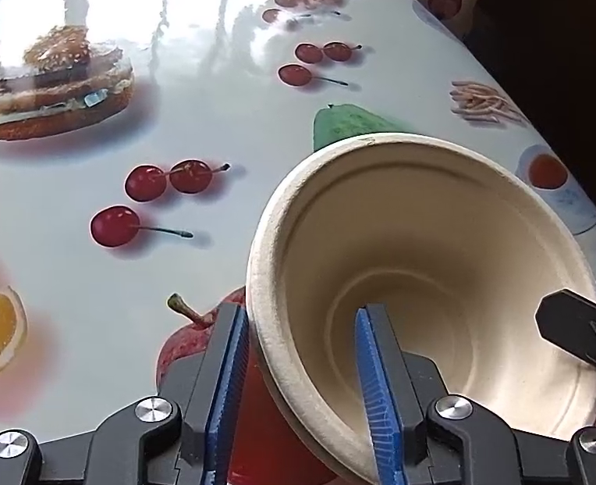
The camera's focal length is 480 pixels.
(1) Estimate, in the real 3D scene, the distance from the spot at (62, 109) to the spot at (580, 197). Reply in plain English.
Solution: Roughly 32 centimetres in a straight line.
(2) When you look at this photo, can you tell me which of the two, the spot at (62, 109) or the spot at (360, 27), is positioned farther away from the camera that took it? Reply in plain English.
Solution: I think the spot at (360, 27).
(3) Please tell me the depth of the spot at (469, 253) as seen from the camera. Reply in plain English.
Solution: Somewhere near 19 centimetres.
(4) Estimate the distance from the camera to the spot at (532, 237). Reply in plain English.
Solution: The spot at (532, 237) sits about 18 centimetres away.
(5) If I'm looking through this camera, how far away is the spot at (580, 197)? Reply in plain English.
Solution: Roughly 29 centimetres from the viewpoint.
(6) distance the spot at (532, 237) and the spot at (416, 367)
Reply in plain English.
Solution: ~11 centimetres
